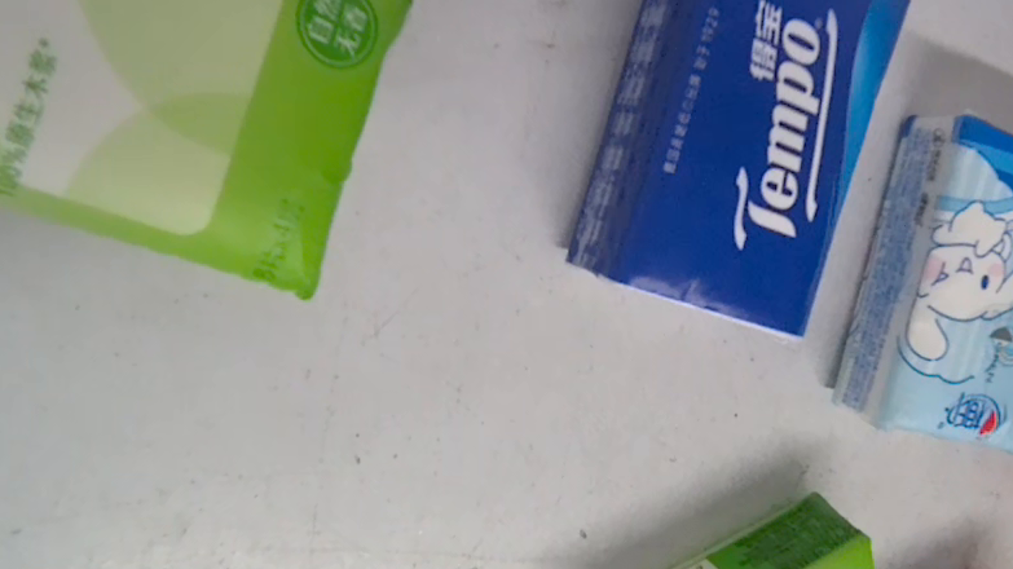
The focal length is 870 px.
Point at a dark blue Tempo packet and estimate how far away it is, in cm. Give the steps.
Pixel: (762, 44)
Edge pixels: (623, 67), (862, 140)
Apparent size = sqrt((862 - 623)^2 + (140 - 67)^2) = 250 px
Physical size: about 5.2 cm
Distance from the camera = focal length * physical size / apparent size = 870 * 5.2 / 250 = 18.1 cm
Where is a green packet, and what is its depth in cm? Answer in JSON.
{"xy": [47, 32], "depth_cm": 11.7}
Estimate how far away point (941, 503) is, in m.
0.266
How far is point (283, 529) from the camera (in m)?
0.178
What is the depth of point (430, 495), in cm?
19.0
